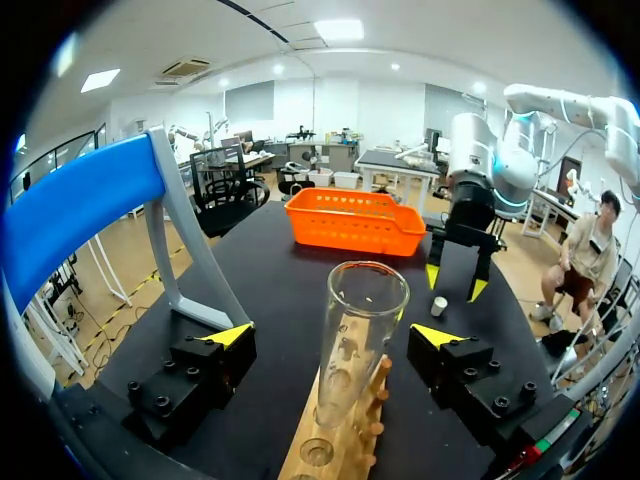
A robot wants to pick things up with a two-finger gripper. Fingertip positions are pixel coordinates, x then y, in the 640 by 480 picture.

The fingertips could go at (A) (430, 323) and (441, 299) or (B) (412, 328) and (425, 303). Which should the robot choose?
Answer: A

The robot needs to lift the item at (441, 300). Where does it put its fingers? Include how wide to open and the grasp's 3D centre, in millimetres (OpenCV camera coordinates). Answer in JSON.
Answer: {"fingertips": [[425, 305], [447, 316]], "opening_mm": 42, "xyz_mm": [169, 97, 296]}

